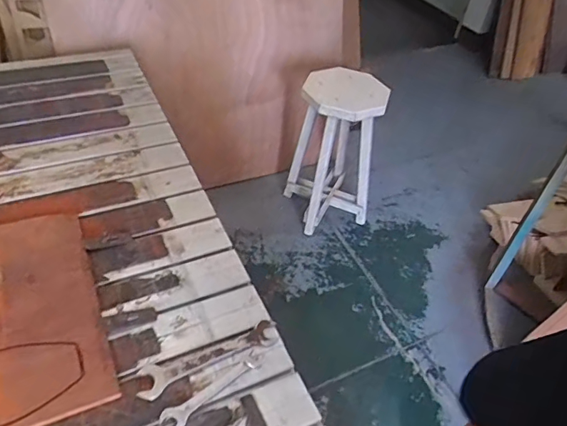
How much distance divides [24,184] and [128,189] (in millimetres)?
233

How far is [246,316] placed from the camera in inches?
34.87

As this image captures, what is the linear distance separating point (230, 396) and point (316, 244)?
1292mm

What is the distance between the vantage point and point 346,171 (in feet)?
6.926

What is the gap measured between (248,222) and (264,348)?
120.4cm

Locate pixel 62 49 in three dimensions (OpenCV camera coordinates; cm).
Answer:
(-82.8, -61.1, 177.4)

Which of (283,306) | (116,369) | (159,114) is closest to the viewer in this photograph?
(116,369)

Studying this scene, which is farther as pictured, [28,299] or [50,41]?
[50,41]

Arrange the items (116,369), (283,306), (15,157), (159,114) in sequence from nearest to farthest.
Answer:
(116,369) → (15,157) → (159,114) → (283,306)

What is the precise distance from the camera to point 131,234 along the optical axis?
1014 mm

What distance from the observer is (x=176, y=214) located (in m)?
1.059

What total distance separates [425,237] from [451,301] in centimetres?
35.1

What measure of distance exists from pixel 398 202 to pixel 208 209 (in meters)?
1.401

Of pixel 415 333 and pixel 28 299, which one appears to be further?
pixel 415 333

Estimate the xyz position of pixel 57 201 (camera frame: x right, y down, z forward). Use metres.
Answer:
(-0.507, -0.025, 1.063)

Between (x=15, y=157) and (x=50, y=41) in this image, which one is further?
(x=50, y=41)

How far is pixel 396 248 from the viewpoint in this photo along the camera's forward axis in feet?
6.746

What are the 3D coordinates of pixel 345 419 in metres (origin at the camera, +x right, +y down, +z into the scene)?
(0.200, 0.661, 1.515)

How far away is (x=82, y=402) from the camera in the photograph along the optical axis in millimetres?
742

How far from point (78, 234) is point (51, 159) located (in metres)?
0.297

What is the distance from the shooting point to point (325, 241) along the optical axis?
205.5cm

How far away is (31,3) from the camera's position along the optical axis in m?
1.715

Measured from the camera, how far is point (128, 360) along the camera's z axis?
2.688 feet
